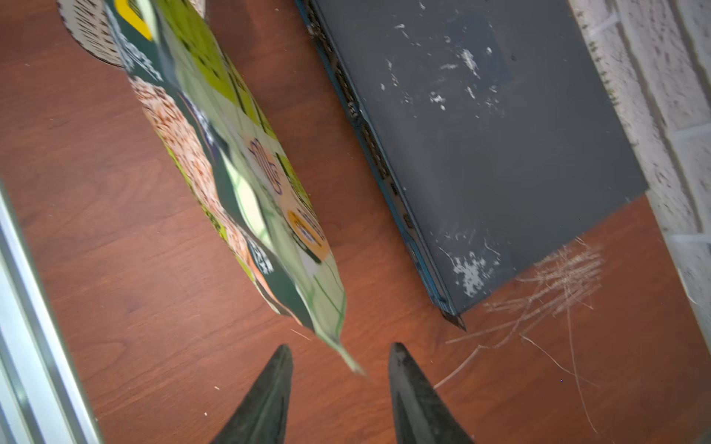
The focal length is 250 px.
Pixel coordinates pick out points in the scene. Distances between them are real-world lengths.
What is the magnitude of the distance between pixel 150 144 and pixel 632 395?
66.8 centimetres

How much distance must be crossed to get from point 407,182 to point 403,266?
3.77 inches

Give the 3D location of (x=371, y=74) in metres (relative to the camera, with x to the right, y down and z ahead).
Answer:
(0.029, -0.139, 0.258)

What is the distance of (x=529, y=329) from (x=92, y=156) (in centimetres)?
53.0

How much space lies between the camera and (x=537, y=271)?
32.6 centimetres

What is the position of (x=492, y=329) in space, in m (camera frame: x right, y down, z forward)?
(0.187, 0.129, 0.310)

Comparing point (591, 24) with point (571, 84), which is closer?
point (571, 84)

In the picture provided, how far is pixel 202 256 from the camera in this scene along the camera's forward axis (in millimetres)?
261

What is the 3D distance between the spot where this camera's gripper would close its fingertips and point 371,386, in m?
0.226

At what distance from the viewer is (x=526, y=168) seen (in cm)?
28.2

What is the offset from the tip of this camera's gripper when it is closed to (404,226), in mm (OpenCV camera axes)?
(64, -42, 186)

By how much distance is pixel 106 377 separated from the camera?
9.50 inches

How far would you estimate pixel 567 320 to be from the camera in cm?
32.9

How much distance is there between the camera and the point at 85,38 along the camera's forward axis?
8.27 inches

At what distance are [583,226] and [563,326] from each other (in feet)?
0.428

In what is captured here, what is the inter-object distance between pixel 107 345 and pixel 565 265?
1.770 ft

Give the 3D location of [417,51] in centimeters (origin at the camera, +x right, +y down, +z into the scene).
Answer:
(8.1, -16.7, 26.8)

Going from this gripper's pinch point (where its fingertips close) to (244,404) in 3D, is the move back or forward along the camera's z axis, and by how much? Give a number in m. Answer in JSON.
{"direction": "back", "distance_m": 0.024}

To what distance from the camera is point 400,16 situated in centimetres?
26.7

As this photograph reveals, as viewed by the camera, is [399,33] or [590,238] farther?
[590,238]

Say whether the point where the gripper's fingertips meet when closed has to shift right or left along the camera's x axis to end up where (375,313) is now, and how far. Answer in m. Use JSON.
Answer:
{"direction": "right", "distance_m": 0.032}

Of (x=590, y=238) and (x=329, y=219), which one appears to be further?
(x=590, y=238)

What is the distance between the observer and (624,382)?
338 mm

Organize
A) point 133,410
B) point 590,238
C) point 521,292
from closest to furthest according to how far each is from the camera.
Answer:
point 133,410 < point 521,292 < point 590,238

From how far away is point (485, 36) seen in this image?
0.282m

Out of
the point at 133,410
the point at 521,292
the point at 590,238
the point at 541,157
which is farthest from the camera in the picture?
the point at 590,238

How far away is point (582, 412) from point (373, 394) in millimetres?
287
